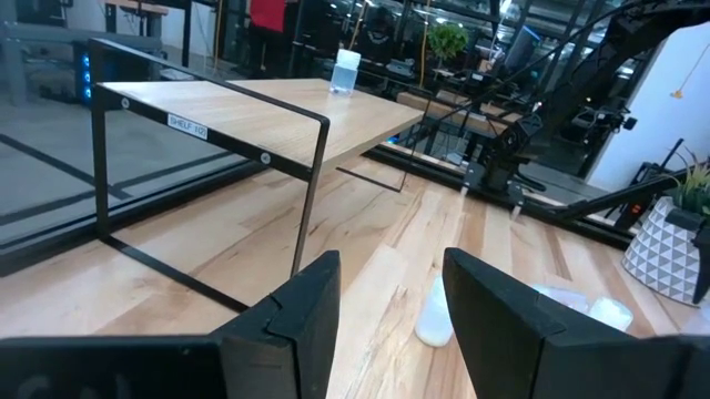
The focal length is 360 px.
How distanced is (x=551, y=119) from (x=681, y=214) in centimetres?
25.3

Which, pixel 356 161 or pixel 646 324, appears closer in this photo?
pixel 646 324

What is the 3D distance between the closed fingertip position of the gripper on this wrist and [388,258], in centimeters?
33.6

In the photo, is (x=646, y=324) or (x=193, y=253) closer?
(x=193, y=253)

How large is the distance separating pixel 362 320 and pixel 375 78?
3.101m

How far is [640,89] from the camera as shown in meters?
3.491

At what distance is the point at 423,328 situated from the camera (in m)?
0.327

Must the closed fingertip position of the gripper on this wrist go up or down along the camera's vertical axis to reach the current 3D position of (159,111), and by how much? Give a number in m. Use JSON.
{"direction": "up", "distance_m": 0.088}

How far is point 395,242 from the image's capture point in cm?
48.3

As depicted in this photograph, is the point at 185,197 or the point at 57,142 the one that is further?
the point at 57,142

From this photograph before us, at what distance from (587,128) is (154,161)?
2471 millimetres

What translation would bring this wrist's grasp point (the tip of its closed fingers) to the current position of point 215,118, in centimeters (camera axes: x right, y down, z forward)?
(-12.2, -8.6, 17.1)

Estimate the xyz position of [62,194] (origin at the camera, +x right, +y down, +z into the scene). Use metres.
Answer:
(-1.507, -0.044, 1.807)

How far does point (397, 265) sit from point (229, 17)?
4097 millimetres

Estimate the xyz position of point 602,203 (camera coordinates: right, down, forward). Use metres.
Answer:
(0.472, 0.000, 0.687)

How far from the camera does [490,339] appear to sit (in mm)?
76

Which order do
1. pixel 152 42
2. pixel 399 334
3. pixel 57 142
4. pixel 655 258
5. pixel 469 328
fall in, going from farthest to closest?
pixel 152 42
pixel 57 142
pixel 655 258
pixel 399 334
pixel 469 328

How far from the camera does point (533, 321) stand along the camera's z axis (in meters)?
0.063

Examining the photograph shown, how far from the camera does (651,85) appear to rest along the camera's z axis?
11.298 ft

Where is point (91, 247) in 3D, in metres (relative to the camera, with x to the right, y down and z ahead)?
(-0.247, 0.041, 0.328)

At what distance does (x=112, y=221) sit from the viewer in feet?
1.165

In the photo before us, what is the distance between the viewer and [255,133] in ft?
0.896

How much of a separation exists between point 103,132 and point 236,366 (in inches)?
13.60

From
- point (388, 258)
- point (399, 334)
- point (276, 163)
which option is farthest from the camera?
point (388, 258)

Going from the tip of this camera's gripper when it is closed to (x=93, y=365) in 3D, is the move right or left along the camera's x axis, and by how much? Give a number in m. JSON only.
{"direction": "left", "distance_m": 0.037}

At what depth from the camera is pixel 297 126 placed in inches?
12.53

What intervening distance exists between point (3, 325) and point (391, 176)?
1.905 ft
